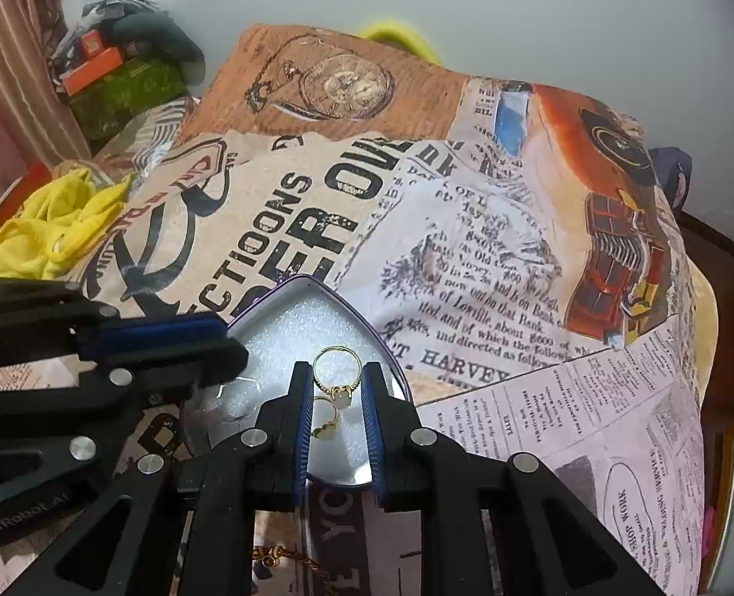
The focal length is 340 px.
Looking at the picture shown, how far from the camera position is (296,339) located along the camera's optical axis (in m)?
0.16

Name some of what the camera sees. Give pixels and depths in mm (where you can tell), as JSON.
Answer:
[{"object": "gold chain", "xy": [312, 564]}, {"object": "heart-shaped tin", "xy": [299, 324], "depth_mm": 160}, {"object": "gold ring", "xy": [337, 364]}]

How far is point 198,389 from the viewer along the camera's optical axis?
99 millimetres

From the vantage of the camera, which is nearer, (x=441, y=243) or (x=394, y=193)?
(x=441, y=243)

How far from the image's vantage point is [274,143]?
0.35 meters

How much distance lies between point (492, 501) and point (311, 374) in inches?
2.85

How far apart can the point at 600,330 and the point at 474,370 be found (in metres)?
0.11

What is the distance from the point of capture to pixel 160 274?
0.20m

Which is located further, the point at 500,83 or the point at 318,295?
the point at 500,83

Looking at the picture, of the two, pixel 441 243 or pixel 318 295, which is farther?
pixel 441 243

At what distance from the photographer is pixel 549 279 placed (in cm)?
19.8

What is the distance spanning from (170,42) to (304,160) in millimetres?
1468

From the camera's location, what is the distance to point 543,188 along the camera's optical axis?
32.2 cm

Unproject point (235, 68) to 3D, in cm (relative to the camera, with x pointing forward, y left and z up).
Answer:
(42.6, 20.6, 38.1)

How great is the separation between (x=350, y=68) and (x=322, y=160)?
27.6 centimetres

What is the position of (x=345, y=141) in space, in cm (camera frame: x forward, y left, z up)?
(25.4, 1.6, 12.8)

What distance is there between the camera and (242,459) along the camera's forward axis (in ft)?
0.22

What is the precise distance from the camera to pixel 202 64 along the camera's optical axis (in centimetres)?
116.8
